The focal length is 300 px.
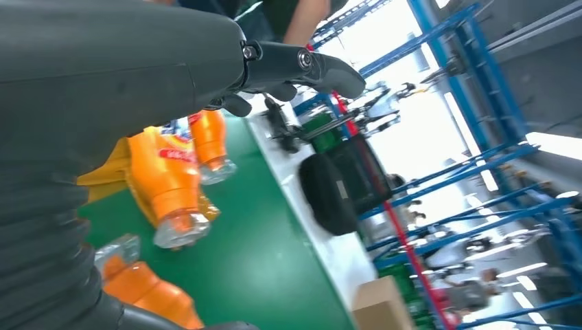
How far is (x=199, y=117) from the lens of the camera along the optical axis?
18.76 inches
